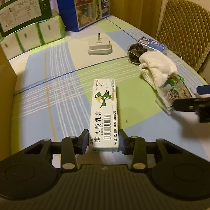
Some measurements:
Tell me how far it is between the green bird at pixel (107, 97) and point (31, 141). I need it in cm. -> roughly 15.1 centimetres
Seen from the camera, which is farther off, the green bird at pixel (107, 97) or point (20, 88)? -> point (20, 88)
For this image, determine the depth of point (136, 140). I need it in cm. -> roughly 9.5 centimetres
As seen in the photo, which lies farther from the camera: point (67, 99) or point (31, 141)? -> point (67, 99)
distance from camera to point (141, 98), in cm? -> roughly 22.3 centimetres
Distance, point (138, 92) to point (2, 121), in cm? -> roughly 27.2 centimetres
How far is point (138, 92) from where the picture was taken, in cm? -> roughly 23.1 centimetres
